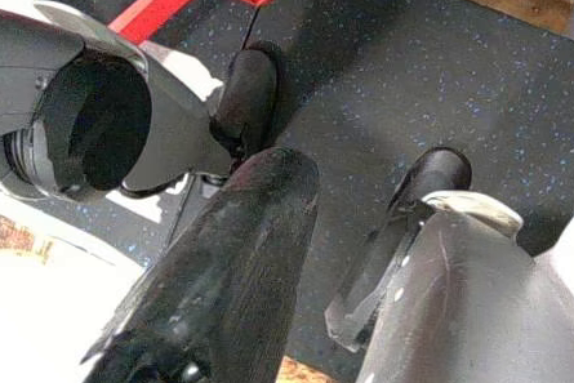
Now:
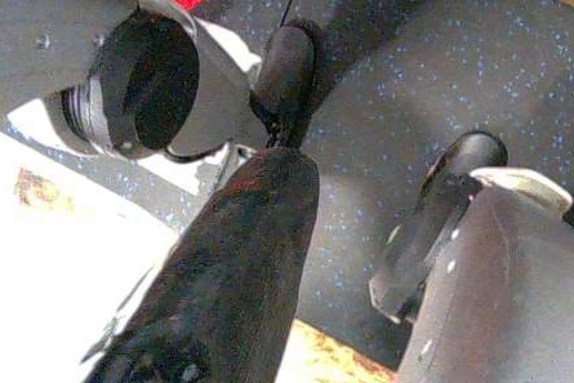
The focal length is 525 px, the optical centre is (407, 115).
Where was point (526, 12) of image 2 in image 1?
[484, 29]
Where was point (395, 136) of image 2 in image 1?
[360, 155]
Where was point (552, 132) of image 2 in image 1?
[514, 145]
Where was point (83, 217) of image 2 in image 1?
[39, 253]
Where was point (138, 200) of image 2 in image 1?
[98, 232]
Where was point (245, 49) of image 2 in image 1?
[207, 74]
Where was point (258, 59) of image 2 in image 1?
[220, 83]
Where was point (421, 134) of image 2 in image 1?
[386, 153]
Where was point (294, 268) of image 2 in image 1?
on the gripper
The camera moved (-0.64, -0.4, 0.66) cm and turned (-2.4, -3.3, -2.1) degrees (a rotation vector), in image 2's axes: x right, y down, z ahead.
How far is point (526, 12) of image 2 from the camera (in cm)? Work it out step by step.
Same point in image 1: (484, 29)
Lens distortion: small
Corrected for the turn = (484, 29) rotated by (2.4, 3.3, 2.1) degrees = (519, 9)
Parallax in x = 519 - 526 = -7 px, too small to triangulate
Estimated depth: about 59.4 cm
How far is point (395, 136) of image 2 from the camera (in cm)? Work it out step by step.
Same point in image 1: (360, 155)
Lens distortion: small
Corrected for the turn = (360, 155) rotated by (2.4, 3.3, 2.1) degrees = (389, 132)
Parallax in x = 389 - 395 = -6 px, too small to triangulate
Estimated depth: about 62.2 cm
